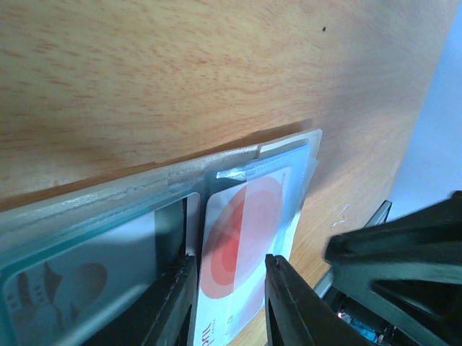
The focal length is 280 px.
hand-cam up/down offset from the gripper's centerline to the card at (242, 231) = 0.2 cm up.
the card at (242, 231) sideways correction = 0.5 cm right.
sensor-to-card at (242, 231) distance = 11.2 cm.
